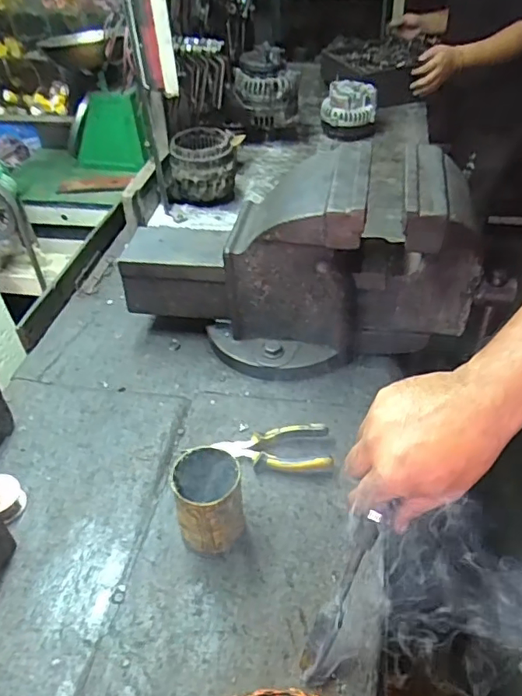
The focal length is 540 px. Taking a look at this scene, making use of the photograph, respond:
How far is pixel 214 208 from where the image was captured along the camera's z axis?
3.904 ft

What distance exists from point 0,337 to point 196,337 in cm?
38.8

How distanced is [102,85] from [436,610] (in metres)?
1.448

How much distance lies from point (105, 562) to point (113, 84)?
1.186m

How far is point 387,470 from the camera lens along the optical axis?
39.2cm

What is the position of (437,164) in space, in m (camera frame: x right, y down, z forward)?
(0.232, -0.238, 0.721)

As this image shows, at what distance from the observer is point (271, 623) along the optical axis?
54.9cm

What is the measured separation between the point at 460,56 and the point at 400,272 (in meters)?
1.146

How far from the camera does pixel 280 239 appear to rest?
706 millimetres

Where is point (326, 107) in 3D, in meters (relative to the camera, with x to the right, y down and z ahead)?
(0.170, -0.614, 1.441)

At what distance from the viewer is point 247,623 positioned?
549 millimetres

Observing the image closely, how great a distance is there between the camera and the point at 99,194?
1481 millimetres

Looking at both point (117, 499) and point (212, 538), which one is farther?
point (117, 499)

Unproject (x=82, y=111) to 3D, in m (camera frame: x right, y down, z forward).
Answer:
(-0.460, -0.607, 1.470)

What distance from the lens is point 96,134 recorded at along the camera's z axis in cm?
147.2

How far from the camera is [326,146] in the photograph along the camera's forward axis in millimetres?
1451

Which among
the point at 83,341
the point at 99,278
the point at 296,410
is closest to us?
the point at 296,410

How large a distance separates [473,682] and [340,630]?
0.646 feet

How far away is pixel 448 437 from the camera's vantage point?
0.384 m

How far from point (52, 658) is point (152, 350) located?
0.484 metres

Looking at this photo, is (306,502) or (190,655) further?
(306,502)

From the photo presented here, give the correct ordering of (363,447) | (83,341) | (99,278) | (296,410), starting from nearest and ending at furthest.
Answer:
(363,447), (296,410), (83,341), (99,278)
